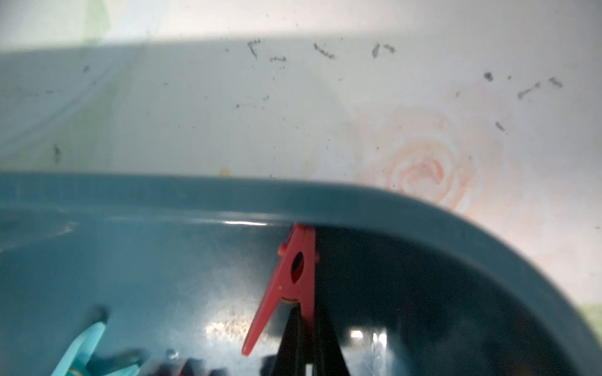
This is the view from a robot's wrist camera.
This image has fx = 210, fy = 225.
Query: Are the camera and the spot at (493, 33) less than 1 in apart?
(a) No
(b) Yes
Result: a
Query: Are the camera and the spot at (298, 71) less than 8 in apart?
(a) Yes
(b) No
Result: a
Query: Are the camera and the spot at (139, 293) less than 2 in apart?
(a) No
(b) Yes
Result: a
